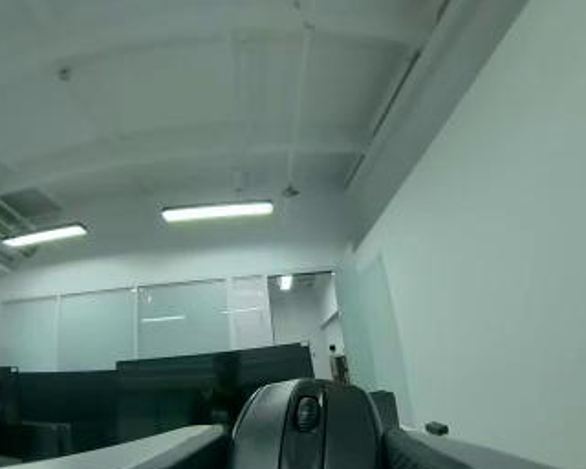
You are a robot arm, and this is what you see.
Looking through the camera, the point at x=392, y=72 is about 291 cm away.
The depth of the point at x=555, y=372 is 95 cm.
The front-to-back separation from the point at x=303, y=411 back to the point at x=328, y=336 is 381 cm.
